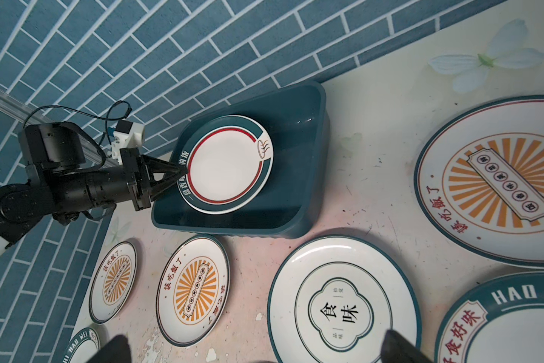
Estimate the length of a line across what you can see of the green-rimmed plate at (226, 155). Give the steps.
Actual span ≈ 18.4 cm
Opposite edges: (223, 213), (227, 115)
Span in pixels = √((227 − 223)² + (213 − 115)²) = 98 px
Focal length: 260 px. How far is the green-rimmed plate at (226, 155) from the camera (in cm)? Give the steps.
Distance = focal length × actual span ÷ span in pixels = 260 × 18.4 ÷ 98 = 48.8 cm
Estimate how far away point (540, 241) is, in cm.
24.5
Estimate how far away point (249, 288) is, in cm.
41.2
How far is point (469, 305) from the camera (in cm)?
24.6
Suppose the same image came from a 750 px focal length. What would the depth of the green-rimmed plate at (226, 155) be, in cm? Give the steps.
Distance = focal length × actual span ÷ span in pixels = 750 × 18.4 ÷ 98 = 140.8 cm
